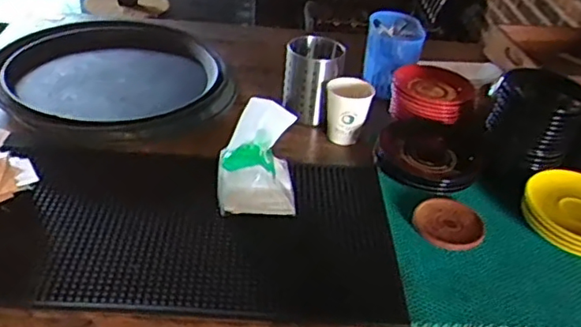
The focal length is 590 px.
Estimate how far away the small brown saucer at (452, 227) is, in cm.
83.6
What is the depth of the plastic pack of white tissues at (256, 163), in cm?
79.8
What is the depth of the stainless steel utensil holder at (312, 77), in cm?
100.4
